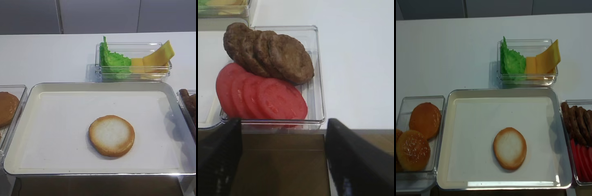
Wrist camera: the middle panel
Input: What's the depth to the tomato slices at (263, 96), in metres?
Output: Close to 0.269 m.
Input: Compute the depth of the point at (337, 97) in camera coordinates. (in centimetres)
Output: Somewhere near 32.5 cm.
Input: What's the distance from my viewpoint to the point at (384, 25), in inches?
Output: I'd estimate 17.0 in.
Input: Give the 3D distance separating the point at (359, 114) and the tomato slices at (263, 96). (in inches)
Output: Best guess: 5.8 in.
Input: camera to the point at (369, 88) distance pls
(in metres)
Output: Depth: 0.336 m.
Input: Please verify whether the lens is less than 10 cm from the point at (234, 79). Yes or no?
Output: No.
